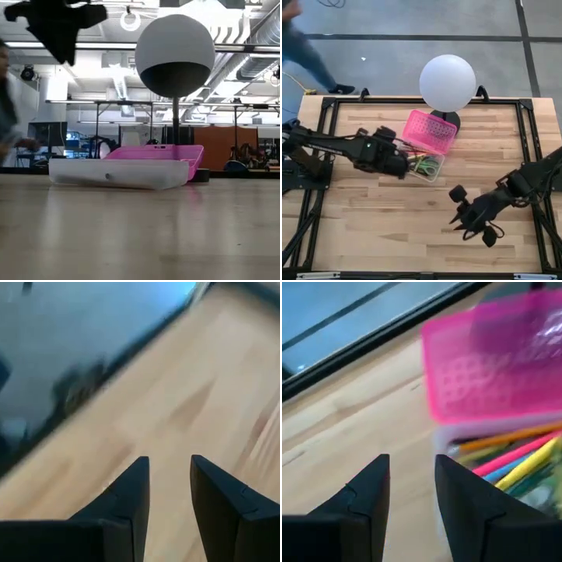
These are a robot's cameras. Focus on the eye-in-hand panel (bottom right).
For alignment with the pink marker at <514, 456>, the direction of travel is right.
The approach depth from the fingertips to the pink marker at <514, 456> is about 16 centimeters.
